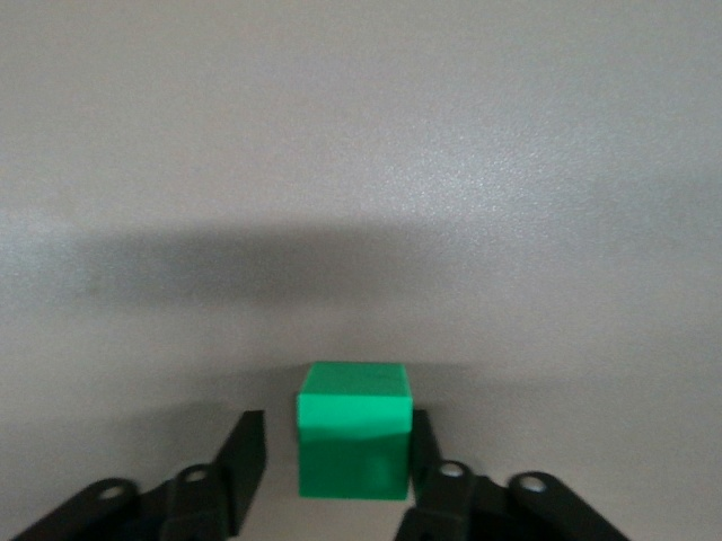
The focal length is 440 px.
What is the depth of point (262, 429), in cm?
15.8
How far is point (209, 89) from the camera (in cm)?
15.5
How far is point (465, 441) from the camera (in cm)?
16.7
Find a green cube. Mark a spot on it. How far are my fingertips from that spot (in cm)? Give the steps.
Where the fingertips would meet: pixel (335, 431), depth ≈ 16.4 cm
Green cube: pixel (354, 405), depth ≈ 13.5 cm
Forward = object depth - fingertip depth = 13.5 - 16.4 = -2.9 cm
Right of the fingertips ≈ 0.8 cm
Down from the fingertips ≈ -1.8 cm
Total distance = sqrt(forward^2 + right^2 + down^2) = sqrt((-2.9)^2 + 0.8^2 + (-1.8)^2) = 3.5 cm
